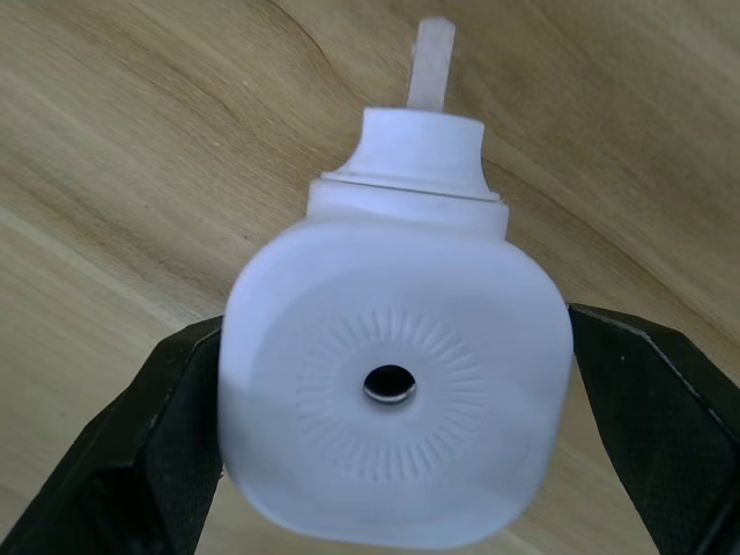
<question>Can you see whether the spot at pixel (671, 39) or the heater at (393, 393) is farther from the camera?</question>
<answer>the spot at pixel (671, 39)</answer>
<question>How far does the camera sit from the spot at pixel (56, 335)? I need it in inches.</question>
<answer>about 4.9 in</answer>
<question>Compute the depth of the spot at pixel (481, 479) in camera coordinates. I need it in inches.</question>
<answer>about 3.1 in</answer>
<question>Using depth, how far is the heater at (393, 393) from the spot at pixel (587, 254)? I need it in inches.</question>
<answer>about 2.7 in</answer>
